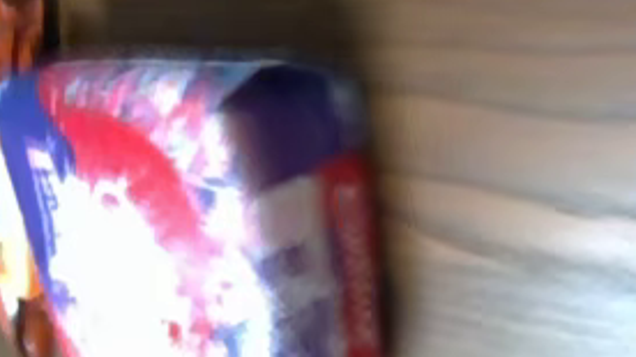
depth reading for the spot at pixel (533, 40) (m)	0.182
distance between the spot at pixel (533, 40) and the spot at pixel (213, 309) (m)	0.109
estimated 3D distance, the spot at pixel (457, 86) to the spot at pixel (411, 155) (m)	0.027
